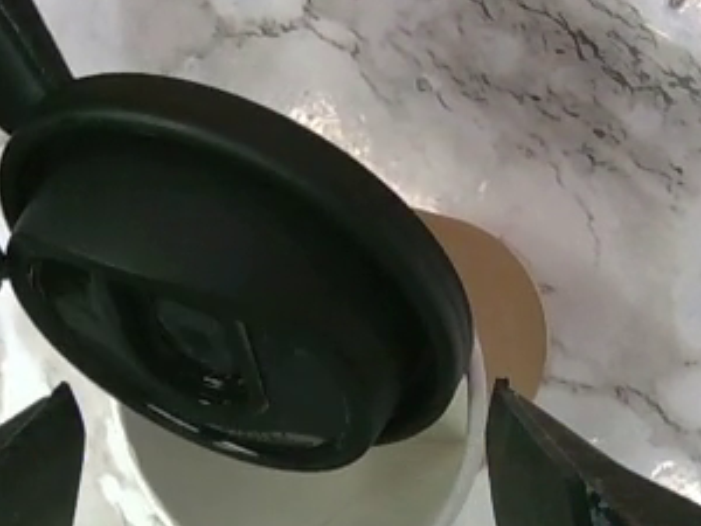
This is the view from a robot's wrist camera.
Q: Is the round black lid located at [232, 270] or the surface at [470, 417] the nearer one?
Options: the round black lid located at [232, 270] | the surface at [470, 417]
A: the round black lid located at [232, 270]
